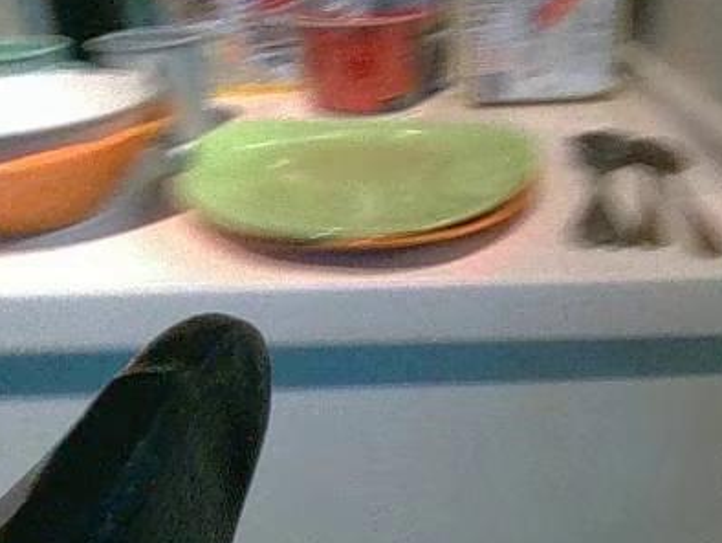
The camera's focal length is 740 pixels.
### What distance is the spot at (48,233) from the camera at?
approximately 17.6 inches

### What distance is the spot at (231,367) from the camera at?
approximately 3.5 inches

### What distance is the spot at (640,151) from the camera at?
approximately 19.9 inches

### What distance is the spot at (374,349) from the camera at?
approximately 14.8 inches

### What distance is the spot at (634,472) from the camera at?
approximately 16.0 inches

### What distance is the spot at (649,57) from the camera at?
approximately 24.9 inches

